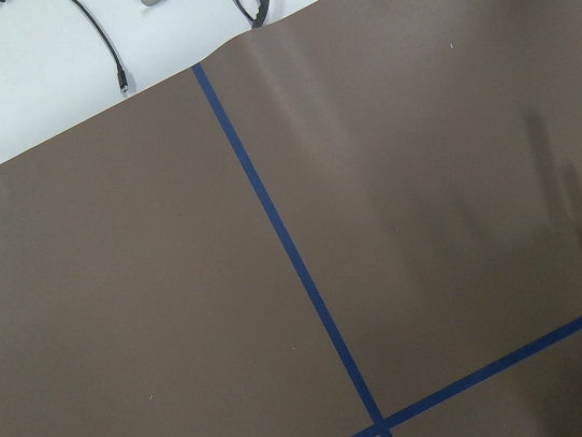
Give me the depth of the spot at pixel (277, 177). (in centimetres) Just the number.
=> 49.9
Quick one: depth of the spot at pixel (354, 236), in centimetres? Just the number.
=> 48.5
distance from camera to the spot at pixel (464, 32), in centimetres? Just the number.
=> 50.8
